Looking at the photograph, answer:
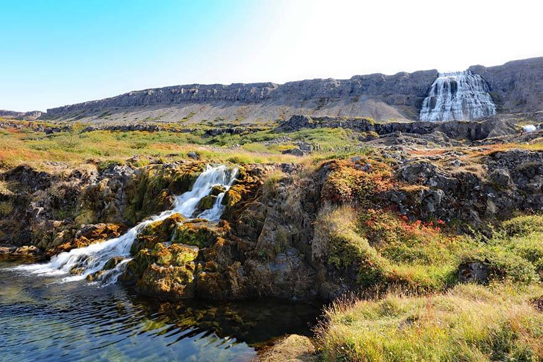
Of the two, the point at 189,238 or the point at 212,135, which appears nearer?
the point at 189,238

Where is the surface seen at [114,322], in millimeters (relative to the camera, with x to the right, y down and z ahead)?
(-5456, 4910, 10336)

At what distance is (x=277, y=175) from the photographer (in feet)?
57.3

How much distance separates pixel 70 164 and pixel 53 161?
92.4 inches

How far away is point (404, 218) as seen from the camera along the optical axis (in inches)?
535

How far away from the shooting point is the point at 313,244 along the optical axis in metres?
13.3

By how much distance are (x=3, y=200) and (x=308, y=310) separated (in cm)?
2624

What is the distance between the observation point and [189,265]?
13.3 m

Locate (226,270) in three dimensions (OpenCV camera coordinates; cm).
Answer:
(-197, 392, 1312)

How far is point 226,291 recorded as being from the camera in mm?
12422

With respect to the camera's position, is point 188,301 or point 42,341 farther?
point 188,301

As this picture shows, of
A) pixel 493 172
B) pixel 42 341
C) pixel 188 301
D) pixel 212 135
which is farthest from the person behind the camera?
pixel 212 135

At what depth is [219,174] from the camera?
71.9ft

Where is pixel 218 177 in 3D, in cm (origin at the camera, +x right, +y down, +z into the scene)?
(-392, -27, 2186)

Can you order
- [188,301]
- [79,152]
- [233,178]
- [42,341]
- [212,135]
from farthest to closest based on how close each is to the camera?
[212,135] → [79,152] → [233,178] → [188,301] → [42,341]

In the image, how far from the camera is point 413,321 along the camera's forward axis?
695 centimetres

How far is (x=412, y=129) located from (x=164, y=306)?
65.6m

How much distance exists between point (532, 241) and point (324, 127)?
6496 cm

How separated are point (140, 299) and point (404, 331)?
1021 cm

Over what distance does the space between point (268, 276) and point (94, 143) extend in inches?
1586

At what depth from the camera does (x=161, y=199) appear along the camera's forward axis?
2141 cm

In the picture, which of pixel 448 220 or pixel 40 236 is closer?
pixel 448 220

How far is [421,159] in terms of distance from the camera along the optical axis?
16016 mm
